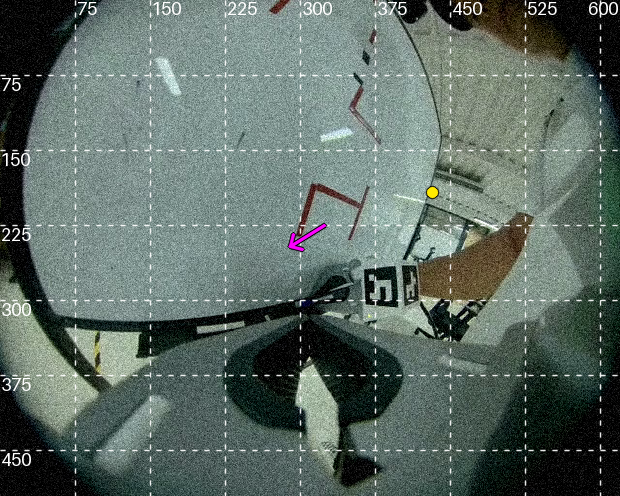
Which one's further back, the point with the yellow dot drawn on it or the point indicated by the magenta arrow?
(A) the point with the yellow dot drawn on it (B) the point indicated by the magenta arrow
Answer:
(A)
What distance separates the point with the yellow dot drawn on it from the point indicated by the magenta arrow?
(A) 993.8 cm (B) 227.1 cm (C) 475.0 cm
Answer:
(C)
